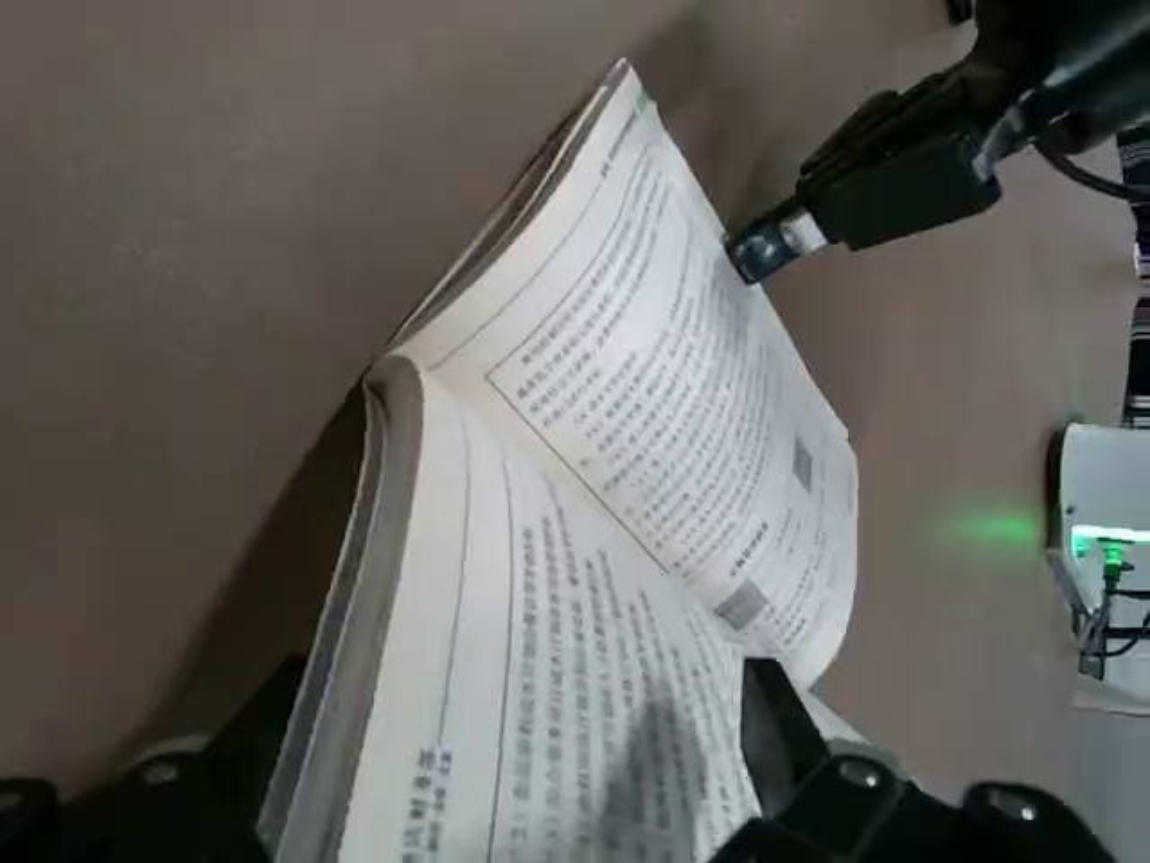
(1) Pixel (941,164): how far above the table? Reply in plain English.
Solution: Relative to the table, the height of pixel (941,164) is 9.9 cm.
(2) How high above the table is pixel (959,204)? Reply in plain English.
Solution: Measured up from the table, pixel (959,204) is at 10.2 cm.
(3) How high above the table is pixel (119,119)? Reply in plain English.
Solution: Pixel (119,119) is 0.0 cm above the table.
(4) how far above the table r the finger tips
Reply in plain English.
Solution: The fingertips are 6.1 cm off the table.
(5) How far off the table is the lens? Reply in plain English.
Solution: The lens's height over the table is 18.1 cm.
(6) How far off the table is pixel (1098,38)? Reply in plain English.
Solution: Relative to the table, the height of pixel (1098,38) is 13.8 cm.
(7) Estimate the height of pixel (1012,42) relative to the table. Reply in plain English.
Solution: Measured up from the table, pixel (1012,42) is at 11.3 cm.
